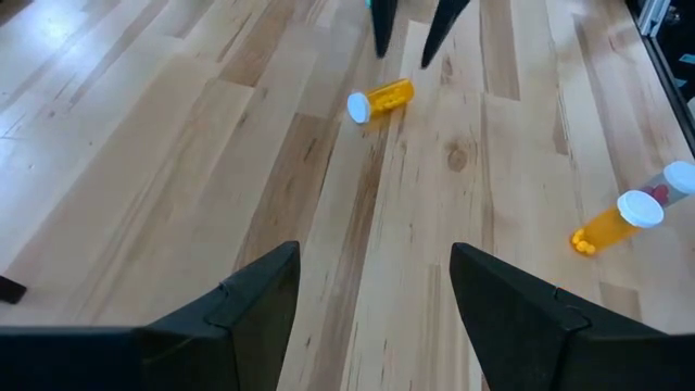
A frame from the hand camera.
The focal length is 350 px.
The left/right displacement of the orange medicine bottle @ 635,215 relative to the tool tip is 18.2 centimeters right.
Depth-wise, along the approach, the orange medicine bottle @ 635,215 lies in front of the fingers by 12.1 centimeters.
